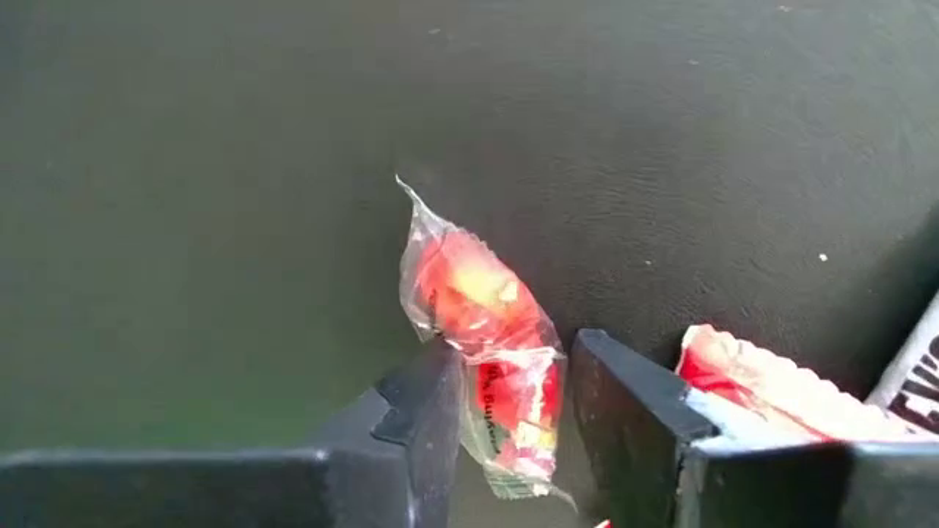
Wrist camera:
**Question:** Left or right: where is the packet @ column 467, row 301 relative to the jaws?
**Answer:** left

